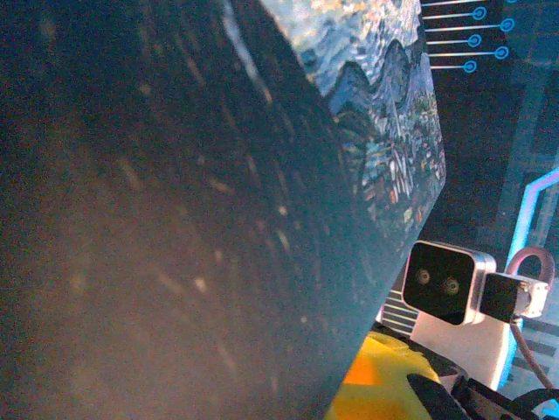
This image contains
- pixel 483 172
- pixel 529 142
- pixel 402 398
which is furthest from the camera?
pixel 483 172

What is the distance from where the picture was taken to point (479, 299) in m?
0.186

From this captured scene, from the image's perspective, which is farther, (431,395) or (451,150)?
(451,150)

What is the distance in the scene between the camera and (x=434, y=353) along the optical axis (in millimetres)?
179

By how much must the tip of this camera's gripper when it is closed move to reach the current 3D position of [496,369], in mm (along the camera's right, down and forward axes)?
(116, 52, 88)

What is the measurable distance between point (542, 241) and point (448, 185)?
0.168 meters

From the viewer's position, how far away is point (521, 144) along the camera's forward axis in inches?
20.64

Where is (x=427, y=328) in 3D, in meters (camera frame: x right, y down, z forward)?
(0.089, 0.071, 0.203)

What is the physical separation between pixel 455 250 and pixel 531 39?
1.557ft

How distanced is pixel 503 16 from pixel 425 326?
51.4 cm

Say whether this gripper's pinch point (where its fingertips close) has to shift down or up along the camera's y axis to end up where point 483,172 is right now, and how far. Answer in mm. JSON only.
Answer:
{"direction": "up", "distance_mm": 95}

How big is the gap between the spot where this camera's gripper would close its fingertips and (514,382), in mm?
684

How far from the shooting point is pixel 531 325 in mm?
580

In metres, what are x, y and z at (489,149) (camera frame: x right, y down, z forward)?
(0.341, -0.098, 0.547)

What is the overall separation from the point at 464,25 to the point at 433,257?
1.590ft

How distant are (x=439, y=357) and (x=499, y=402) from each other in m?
0.031

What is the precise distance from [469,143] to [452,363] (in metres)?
0.488

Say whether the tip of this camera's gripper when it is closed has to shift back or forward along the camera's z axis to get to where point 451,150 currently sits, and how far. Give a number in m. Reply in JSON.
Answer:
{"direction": "forward", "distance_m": 0.483}

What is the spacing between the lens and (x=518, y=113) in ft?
1.689

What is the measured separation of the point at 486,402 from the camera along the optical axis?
0.541 ft

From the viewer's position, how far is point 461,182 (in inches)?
22.91

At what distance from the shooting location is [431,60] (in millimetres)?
553

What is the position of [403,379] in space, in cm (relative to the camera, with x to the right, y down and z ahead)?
(2.2, 3.0, 6.0)

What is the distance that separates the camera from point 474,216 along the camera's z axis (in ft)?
1.924

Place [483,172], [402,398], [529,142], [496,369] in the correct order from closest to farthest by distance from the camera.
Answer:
1. [402,398]
2. [496,369]
3. [529,142]
4. [483,172]

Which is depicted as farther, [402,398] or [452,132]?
[452,132]
